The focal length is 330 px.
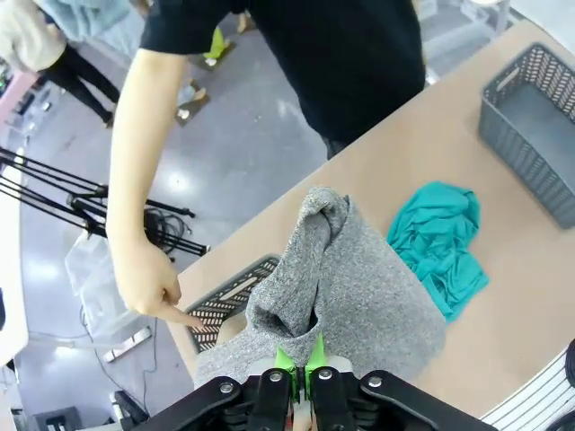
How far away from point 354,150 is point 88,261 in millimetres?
2141

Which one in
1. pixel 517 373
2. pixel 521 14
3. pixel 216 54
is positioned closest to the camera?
pixel 517 373

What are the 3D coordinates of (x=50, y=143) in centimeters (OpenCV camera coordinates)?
(-267.9, -82.0, 296.8)

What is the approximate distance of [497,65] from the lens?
568 millimetres

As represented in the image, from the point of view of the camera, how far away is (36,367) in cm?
217.5

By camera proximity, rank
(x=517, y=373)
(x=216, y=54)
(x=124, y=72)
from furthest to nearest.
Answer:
1. (x=124, y=72)
2. (x=216, y=54)
3. (x=517, y=373)

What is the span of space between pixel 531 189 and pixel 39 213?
11.995ft

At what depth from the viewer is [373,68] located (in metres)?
0.568

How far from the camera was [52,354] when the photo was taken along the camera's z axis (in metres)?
2.100

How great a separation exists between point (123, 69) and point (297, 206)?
289.2 centimetres

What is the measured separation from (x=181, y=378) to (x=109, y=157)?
1803 mm

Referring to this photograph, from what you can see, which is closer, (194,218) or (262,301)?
(262,301)

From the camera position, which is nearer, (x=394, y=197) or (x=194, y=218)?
(x=394, y=197)

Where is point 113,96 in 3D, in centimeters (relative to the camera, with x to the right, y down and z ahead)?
(-148.5, -102.3, 241.2)

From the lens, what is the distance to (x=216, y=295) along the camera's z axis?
554 mm

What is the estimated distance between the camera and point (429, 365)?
1.586 feet

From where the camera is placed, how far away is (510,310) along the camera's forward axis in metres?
0.453

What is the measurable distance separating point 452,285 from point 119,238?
1.647 feet

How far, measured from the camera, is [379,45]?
521 millimetres

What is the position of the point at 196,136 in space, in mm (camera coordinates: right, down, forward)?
(-582, -514, 2025)

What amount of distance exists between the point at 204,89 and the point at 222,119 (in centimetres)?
35.1

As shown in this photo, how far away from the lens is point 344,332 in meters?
0.149

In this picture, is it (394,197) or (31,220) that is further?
(31,220)
